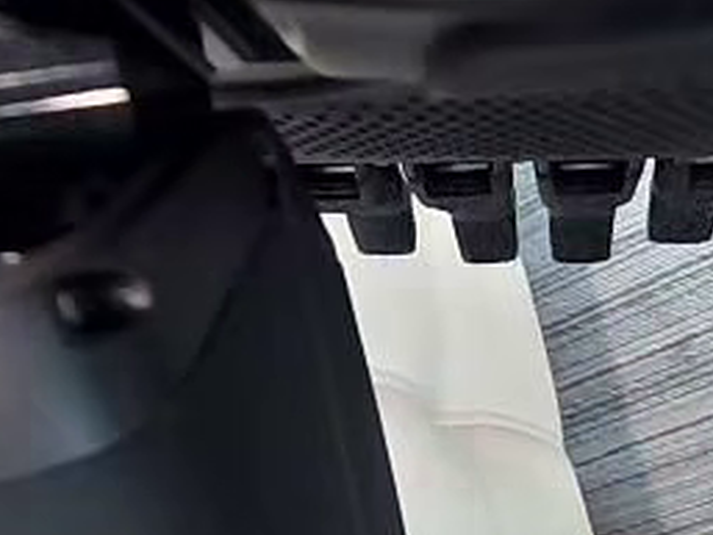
The point at (101, 223) sits 0.051 meters from the camera.
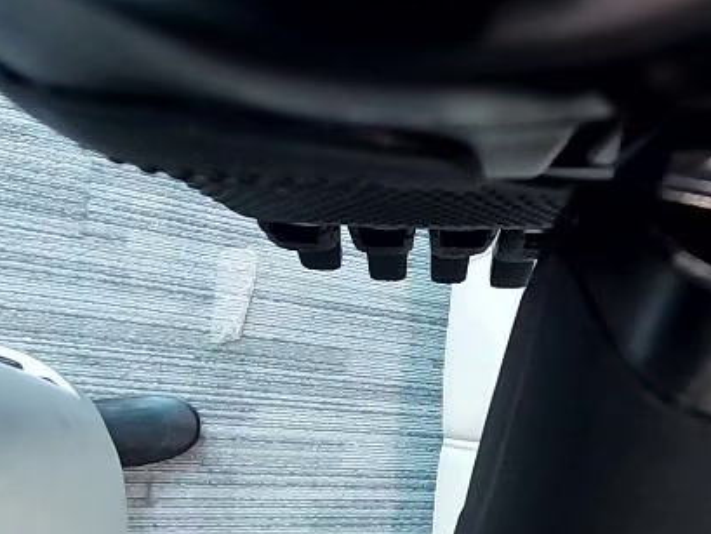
The point at (557, 272) sits 0.058 meters from the camera.
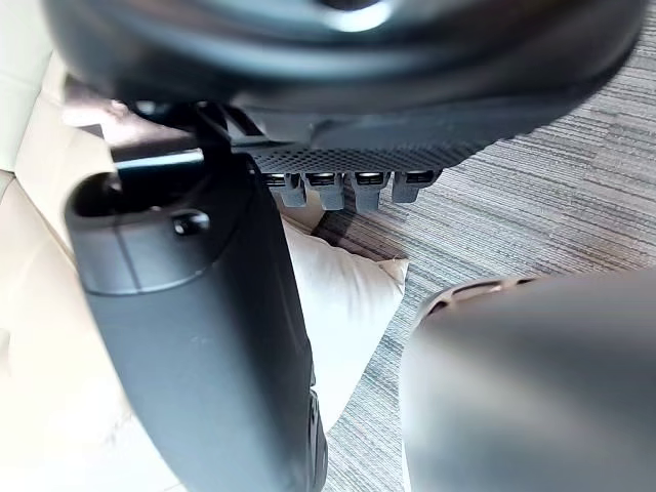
The point at (453, 379) sits 0.088 meters from the camera.
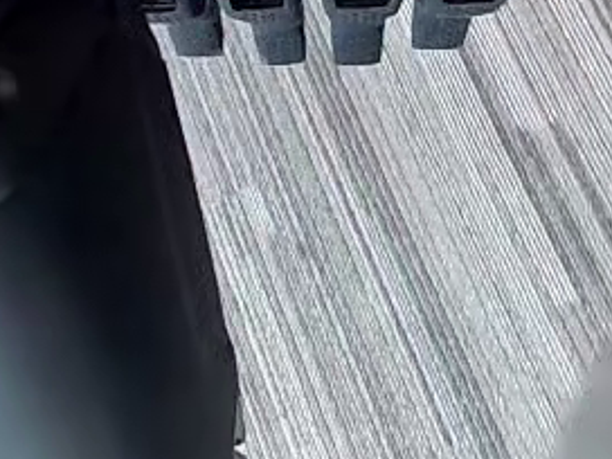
The point at (399, 325) sits 0.599 meters from the camera.
